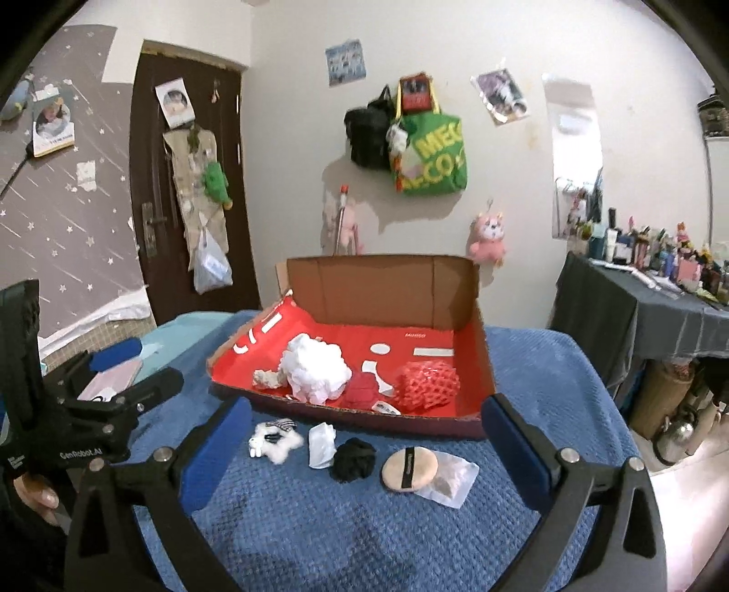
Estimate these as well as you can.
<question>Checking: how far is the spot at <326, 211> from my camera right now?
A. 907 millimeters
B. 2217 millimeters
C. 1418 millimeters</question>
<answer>C</answer>
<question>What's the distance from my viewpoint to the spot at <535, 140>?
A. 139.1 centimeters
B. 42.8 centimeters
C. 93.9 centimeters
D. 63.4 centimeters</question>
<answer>C</answer>
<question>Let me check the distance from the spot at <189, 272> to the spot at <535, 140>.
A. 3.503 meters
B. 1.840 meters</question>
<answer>B</answer>
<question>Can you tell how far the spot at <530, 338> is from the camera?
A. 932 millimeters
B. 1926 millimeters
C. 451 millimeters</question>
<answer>C</answer>
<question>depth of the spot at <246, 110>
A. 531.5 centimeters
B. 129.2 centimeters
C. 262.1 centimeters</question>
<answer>B</answer>
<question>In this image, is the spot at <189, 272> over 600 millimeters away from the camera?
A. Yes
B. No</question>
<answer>A</answer>
